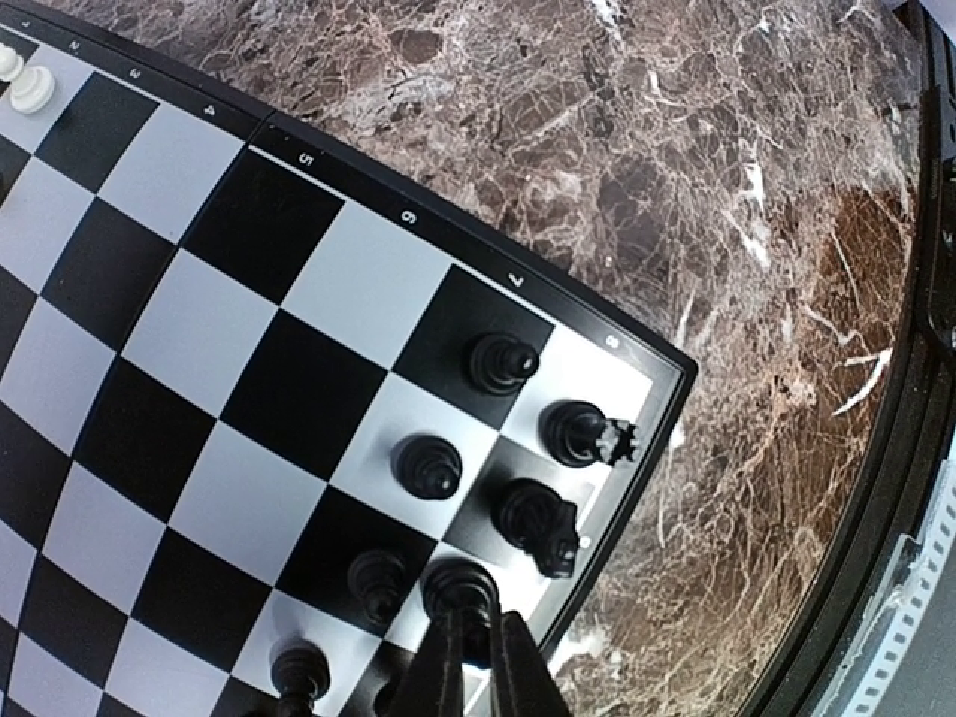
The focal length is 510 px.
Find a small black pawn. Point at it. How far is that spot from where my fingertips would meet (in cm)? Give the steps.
Where the fingertips would meet: at (477, 632), depth ≈ 9.2 cm
Small black pawn: at (502, 362), depth ≈ 12.3 cm
Ahead = object depth - fingertip depth = 12.3 - 9.2 = 3.1 cm
Right of the fingertips ≈ 0.7 cm
Down from the fingertips ≈ -5.4 cm
Straight-line distance = sqrt(ahead^2 + right^2 + down^2) = sqrt(3.1^2 + 0.7^2 + (-5.4)^2) = 6.3 cm
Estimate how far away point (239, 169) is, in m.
0.119
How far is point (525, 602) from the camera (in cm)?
12.7
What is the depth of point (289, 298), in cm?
12.0
